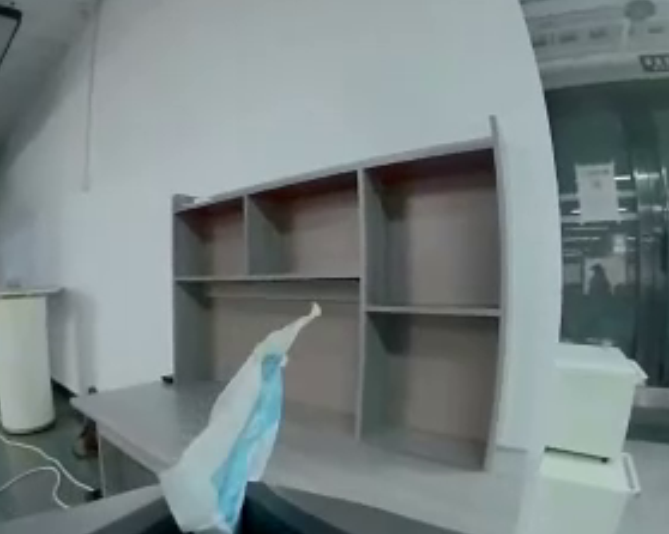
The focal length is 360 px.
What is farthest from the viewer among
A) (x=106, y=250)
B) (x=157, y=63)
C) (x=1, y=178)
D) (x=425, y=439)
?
(x=1, y=178)

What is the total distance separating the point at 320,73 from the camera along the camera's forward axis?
3.046ft

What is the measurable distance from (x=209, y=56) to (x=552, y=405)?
1.396 metres

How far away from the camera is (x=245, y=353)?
1.019m

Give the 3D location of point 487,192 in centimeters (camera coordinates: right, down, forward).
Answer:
(30.4, -14.7, 72.8)

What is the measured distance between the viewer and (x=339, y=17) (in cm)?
90.2

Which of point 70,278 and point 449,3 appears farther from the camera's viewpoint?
point 70,278

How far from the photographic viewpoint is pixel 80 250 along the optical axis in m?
1.639

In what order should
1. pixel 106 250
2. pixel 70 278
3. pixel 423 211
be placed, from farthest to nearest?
pixel 70 278, pixel 106 250, pixel 423 211

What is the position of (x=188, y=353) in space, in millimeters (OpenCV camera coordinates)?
(-445, 266, 1028)

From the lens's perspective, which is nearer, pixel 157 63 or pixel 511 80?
pixel 511 80

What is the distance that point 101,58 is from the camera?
5.331 feet

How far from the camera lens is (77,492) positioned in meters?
0.872

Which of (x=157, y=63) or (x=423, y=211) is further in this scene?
(x=157, y=63)

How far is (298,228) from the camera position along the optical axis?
0.947 meters

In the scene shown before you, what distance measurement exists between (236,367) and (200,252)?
0.383 metres

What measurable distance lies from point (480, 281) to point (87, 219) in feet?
5.959

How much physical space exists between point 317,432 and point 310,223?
1.655 ft

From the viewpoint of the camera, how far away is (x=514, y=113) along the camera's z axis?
0.709m

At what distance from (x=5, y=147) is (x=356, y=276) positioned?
436.0cm

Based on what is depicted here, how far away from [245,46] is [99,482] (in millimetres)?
1599

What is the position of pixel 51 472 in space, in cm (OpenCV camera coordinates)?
(-103.4, 78.3, 94.6)

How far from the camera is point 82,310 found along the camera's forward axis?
1615 millimetres
